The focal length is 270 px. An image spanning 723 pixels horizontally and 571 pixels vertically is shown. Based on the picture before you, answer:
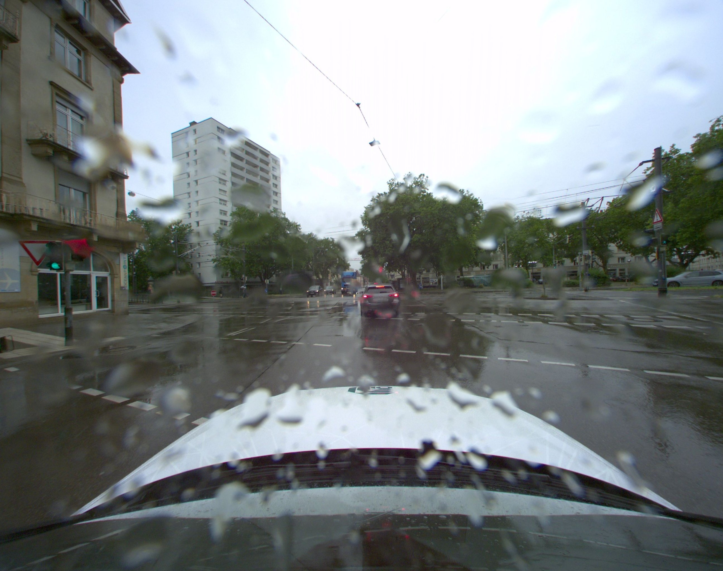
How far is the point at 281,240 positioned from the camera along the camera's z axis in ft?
209

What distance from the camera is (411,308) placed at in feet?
36.1

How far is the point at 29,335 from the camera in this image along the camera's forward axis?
9432 millimetres

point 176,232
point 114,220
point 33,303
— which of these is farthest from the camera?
point 176,232

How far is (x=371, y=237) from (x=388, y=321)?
34327 mm

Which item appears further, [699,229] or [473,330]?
[699,229]

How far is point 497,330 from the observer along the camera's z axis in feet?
25.6

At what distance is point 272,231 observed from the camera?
63345mm

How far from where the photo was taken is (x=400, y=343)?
35.9ft

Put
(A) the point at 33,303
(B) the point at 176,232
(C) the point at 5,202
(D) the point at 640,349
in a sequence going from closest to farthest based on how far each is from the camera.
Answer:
1. (D) the point at 640,349
2. (C) the point at 5,202
3. (A) the point at 33,303
4. (B) the point at 176,232

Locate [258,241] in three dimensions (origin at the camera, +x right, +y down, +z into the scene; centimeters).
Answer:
(-2314, -907, 5799)

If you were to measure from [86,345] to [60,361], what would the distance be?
7.62 feet

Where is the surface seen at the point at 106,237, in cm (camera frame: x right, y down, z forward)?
(-1448, -258, 1506)

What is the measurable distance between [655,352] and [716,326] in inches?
173

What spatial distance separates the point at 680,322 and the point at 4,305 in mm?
24204

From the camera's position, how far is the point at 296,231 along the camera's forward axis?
228 ft

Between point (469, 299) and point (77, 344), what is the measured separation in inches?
747

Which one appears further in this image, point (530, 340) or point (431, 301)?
point (431, 301)

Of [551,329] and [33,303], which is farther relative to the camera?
[33,303]

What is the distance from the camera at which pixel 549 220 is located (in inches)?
2419

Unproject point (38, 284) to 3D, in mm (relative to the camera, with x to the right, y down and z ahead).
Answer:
(-14747, 20, 12177)

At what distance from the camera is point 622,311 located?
34.0 ft

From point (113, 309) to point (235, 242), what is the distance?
5009 cm
